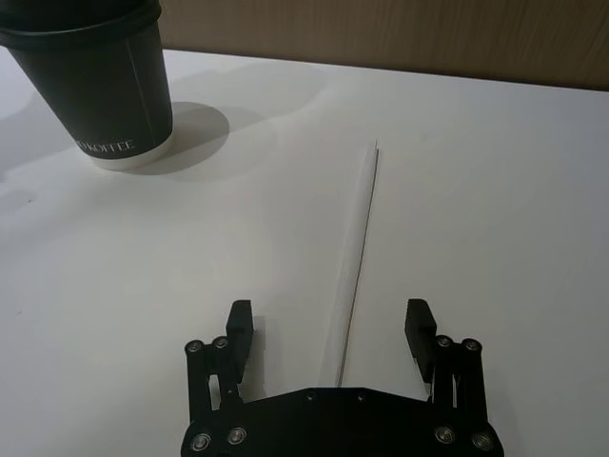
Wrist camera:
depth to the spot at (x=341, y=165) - 25.8 centimeters
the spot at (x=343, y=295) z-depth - 18.8 centimeters
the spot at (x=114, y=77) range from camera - 20.3 centimeters
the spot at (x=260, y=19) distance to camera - 34.6 centimeters
